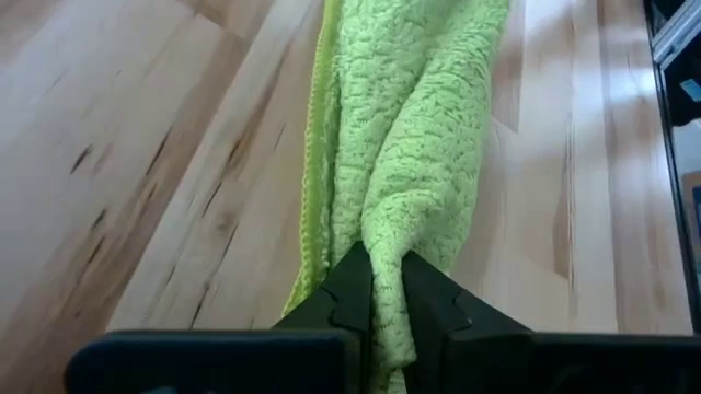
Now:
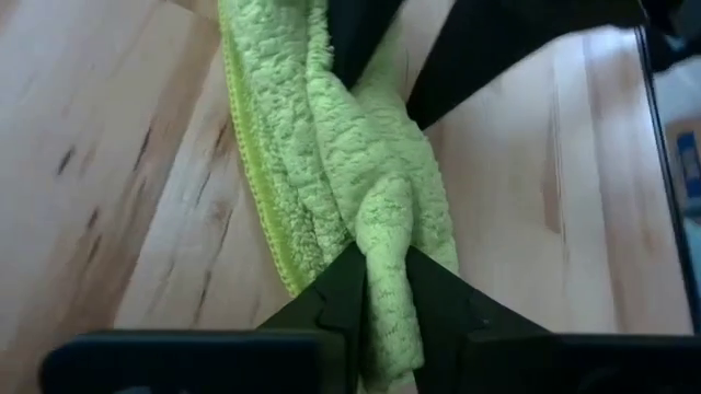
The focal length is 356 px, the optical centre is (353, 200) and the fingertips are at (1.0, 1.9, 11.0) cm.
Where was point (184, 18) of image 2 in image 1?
[214, 32]
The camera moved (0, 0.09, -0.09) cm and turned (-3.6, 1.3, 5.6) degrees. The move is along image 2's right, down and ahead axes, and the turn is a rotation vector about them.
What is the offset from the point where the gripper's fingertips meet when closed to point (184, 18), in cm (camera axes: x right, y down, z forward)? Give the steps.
Same point in image 1: (214, 32)
Lens distortion: small
Corrected for the turn = (214, 32) rotated by (3.6, -1.3, -5.6) degrees = (182, 18)
Disparity in x = 182 - 184 = -2 px, too small to triangulate
Depth ≈ 10.1 cm
Right of the camera = (x - centre x) × depth / focal length = (184 - 353) × 10.1 / 356 = -4.8 cm
Down from the camera = (y - centre y) × depth / focal length = (18 - 200) × 10.1 / 356 = -5.2 cm
From the fingertips = (right, down, depth) - fingertips = (-4.8, -5.2, 10.1) - (1.0, 1.9, 11.0) = (-5.8, -7.1, -0.9) cm
Would closing now pinch that exact spot? no
